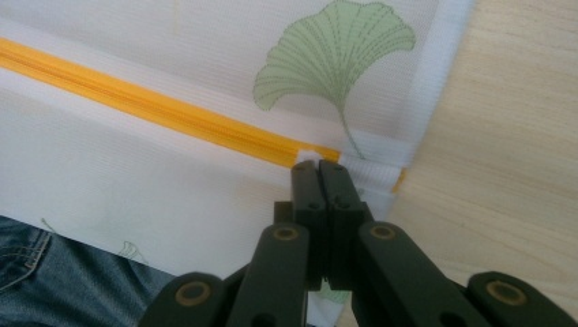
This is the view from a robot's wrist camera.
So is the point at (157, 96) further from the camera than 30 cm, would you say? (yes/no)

no

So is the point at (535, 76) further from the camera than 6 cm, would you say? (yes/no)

yes

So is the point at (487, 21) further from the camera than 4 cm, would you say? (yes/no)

yes

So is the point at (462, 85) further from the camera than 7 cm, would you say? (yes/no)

yes

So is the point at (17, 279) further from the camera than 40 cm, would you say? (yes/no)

no

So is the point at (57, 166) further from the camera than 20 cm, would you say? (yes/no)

no

